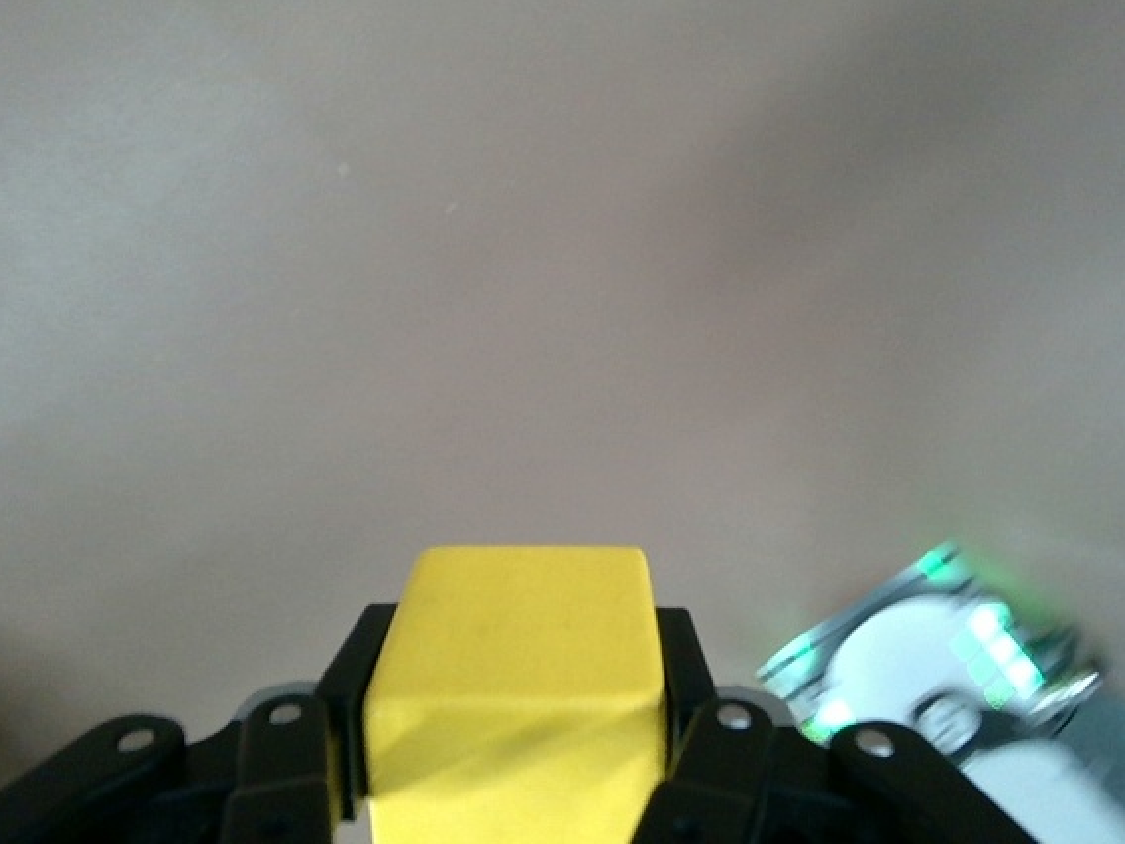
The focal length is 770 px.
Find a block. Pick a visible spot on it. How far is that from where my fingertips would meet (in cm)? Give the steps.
Where the fingertips would meet: at (532, 650), depth ≈ 16.4 cm
Block: at (515, 688), depth ≈ 12.8 cm
Ahead = object depth - fingertip depth = 12.8 - 16.4 = -3.6 cm
Right of the fingertips ≈ -0.1 cm
Down from the fingertips ≈ -0.6 cm
Total distance = √(ahead² + right² + down²) = √((-3.6)² + (-0.1)² + (-0.6)²) = 3.7 cm
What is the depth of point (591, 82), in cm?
46.0
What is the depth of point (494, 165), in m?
0.47
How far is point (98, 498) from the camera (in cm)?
52.6
